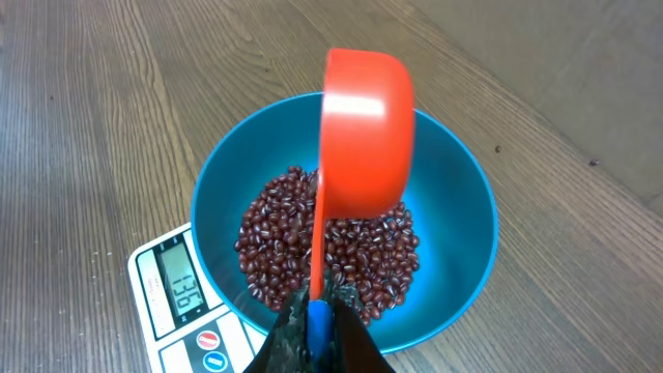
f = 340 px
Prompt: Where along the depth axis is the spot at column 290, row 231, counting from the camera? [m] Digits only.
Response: 0.220

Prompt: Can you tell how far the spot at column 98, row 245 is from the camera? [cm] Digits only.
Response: 27.2

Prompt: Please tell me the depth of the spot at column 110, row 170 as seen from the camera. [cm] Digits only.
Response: 31.5

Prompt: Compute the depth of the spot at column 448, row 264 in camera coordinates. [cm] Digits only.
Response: 20.8

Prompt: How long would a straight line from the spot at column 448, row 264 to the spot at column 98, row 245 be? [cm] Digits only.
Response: 26.9

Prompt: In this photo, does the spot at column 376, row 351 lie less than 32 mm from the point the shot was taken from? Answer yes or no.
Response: no

